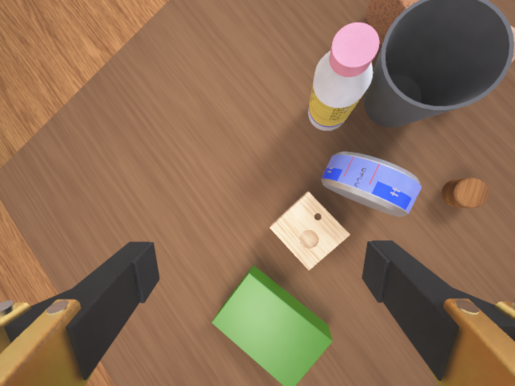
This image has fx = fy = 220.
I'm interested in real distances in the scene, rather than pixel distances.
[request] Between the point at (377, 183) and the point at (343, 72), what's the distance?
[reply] 9.0 cm
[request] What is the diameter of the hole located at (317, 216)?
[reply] 0.8 cm
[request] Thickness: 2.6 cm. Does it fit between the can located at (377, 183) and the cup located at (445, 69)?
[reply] Yes
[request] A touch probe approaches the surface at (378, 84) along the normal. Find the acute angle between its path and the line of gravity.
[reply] 81°
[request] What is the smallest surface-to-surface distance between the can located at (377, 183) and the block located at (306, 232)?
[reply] 1.6 cm
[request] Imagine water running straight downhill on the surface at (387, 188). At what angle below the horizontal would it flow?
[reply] 6°
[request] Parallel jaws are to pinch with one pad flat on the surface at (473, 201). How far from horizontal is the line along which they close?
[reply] 90°
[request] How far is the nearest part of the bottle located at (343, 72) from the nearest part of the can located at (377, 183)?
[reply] 3.5 cm
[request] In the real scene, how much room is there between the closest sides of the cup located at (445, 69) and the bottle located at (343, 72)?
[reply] 0.6 cm
